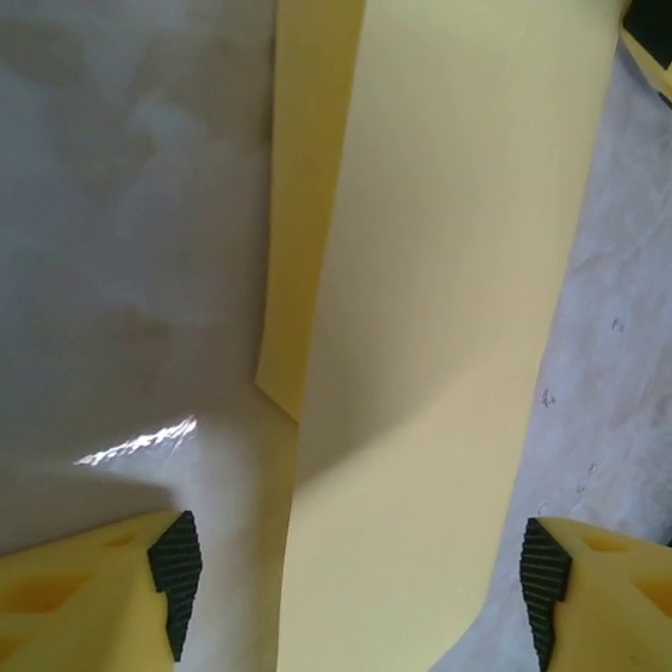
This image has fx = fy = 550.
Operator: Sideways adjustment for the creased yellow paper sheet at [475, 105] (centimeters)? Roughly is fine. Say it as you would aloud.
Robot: right two centimetres
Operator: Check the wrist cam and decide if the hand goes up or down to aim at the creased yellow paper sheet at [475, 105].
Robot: up
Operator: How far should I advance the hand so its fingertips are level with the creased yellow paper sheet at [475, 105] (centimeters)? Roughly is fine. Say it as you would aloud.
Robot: five centimetres
